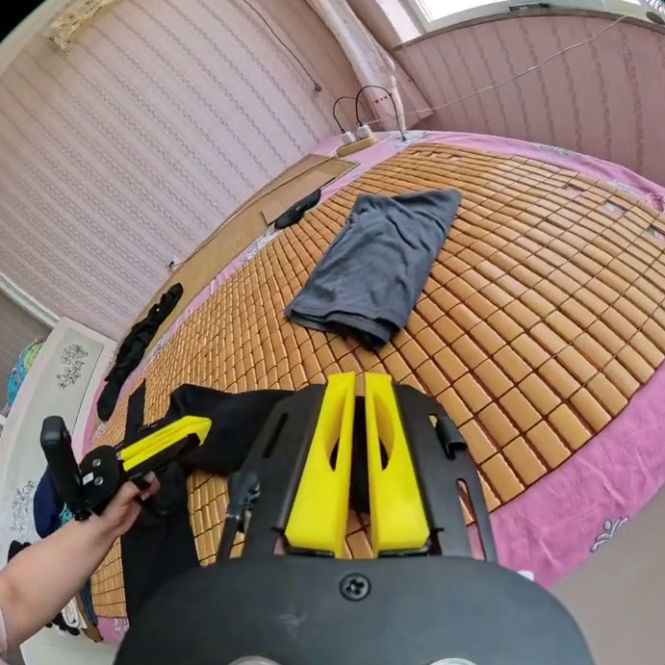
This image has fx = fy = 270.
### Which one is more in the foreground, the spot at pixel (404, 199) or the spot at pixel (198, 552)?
spot at pixel (198, 552)

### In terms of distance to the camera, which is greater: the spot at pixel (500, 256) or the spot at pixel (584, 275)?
spot at pixel (500, 256)

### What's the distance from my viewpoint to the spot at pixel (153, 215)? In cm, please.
155.7

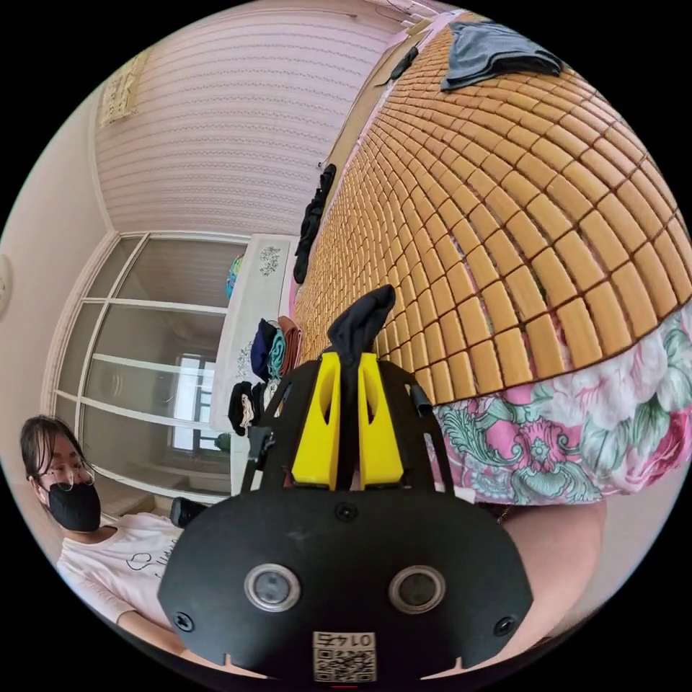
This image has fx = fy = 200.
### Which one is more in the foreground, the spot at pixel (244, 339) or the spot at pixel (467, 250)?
spot at pixel (467, 250)

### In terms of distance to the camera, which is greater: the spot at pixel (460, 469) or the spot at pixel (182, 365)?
spot at pixel (182, 365)

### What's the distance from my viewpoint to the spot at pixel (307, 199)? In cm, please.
162.7

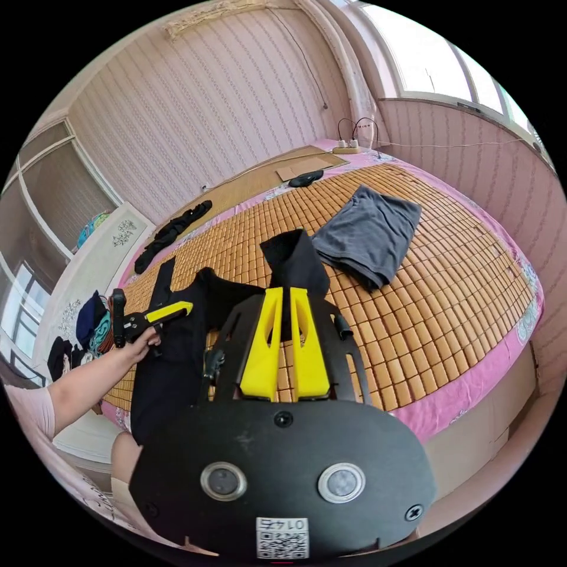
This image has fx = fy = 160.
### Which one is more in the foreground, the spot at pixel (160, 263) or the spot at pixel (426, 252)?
spot at pixel (426, 252)

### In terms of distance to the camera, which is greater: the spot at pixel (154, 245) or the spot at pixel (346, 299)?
spot at pixel (154, 245)

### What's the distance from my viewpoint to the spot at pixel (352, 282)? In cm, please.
35.1

